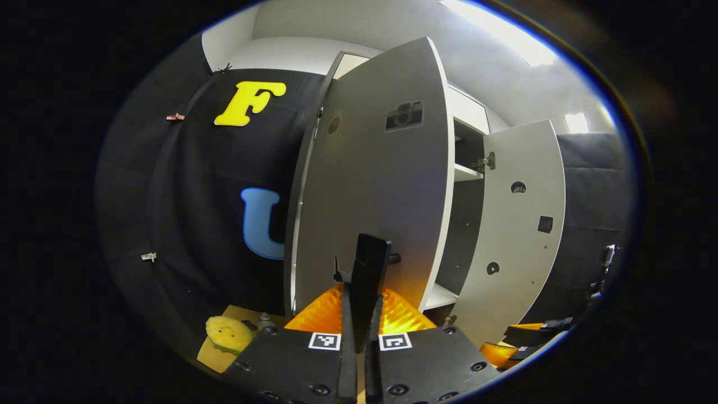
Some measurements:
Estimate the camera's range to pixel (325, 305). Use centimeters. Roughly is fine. Estimated at 9 centimeters.
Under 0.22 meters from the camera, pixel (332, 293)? Yes
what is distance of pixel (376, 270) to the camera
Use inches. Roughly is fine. It's about 4 inches away.
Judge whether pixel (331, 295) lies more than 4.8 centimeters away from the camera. Yes
